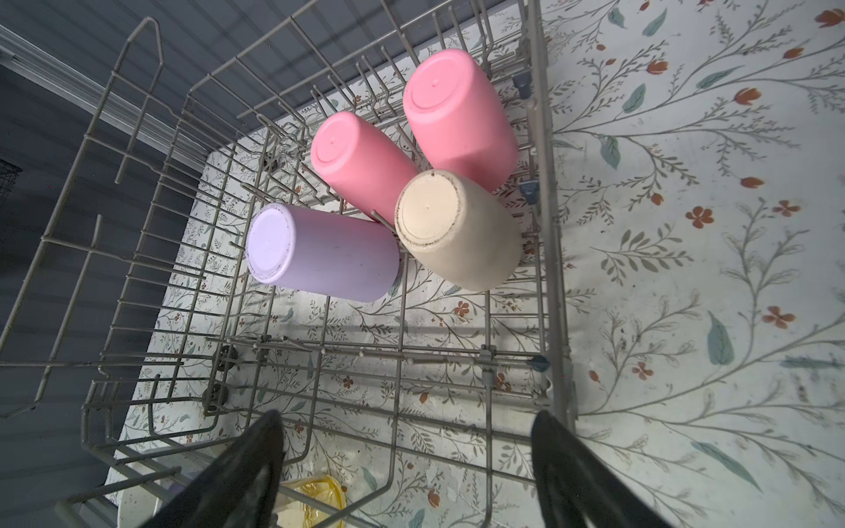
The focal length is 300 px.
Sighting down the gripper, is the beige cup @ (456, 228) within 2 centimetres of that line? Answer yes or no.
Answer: no
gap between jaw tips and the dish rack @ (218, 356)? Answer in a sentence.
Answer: From the end effector fingertips to the dish rack @ (218, 356) it is 39.1 centimetres.
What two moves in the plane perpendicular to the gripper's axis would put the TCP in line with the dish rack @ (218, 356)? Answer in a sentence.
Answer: The alignment correction needed for the dish rack @ (218, 356) in the gripper's frame is 24.4 centimetres left and 19.7 centimetres down.
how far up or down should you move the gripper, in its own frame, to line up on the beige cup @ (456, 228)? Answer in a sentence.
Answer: The gripper's vertical error to the beige cup @ (456, 228), expressed in its own frame, is 2.3 centimetres up.
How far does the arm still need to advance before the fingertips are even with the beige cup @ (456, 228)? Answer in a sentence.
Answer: The gripper's remaining advance to be level with the beige cup @ (456, 228) is 10.2 centimetres.
